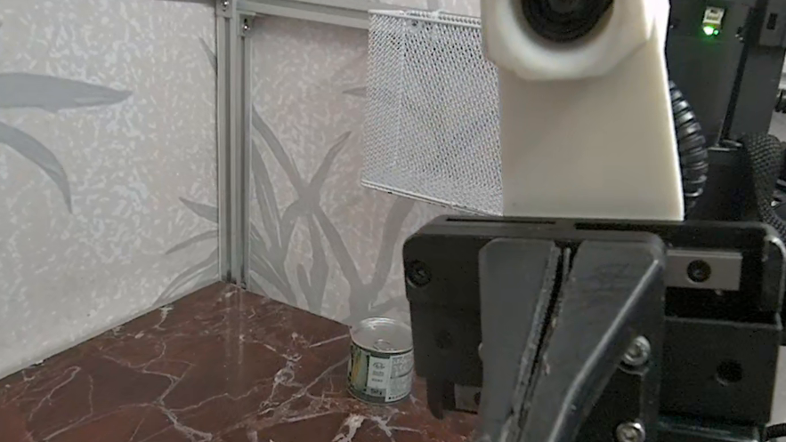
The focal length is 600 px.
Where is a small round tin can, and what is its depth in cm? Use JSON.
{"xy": [384, 359], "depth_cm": 63.8}
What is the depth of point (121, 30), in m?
0.682
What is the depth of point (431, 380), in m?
0.196
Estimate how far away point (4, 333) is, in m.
0.636
